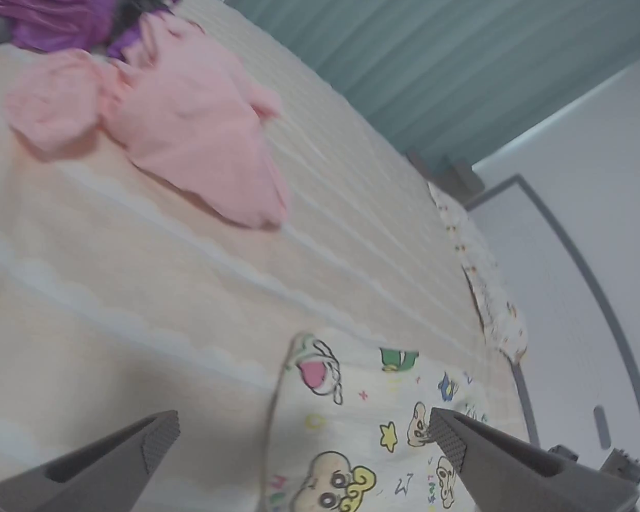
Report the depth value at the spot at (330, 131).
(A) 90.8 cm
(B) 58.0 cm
B
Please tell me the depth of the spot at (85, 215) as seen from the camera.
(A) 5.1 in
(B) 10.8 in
A
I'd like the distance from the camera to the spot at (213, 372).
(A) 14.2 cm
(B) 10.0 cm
A
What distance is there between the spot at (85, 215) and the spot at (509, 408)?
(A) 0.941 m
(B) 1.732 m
A
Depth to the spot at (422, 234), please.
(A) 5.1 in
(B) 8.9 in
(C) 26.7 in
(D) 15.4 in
C
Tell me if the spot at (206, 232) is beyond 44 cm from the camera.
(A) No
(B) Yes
A
